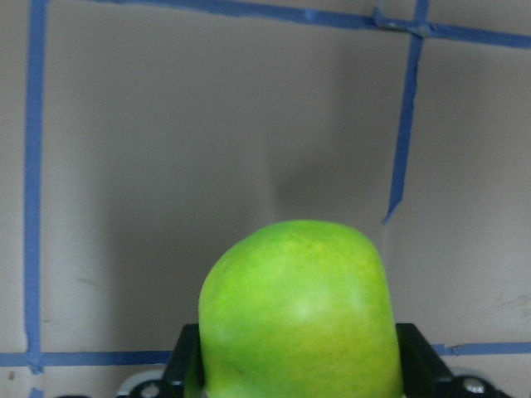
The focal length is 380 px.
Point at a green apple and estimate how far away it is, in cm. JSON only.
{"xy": [297, 323], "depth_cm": 14.6}
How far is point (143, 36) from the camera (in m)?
0.24
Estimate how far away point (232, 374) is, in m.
0.15
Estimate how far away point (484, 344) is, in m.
0.30
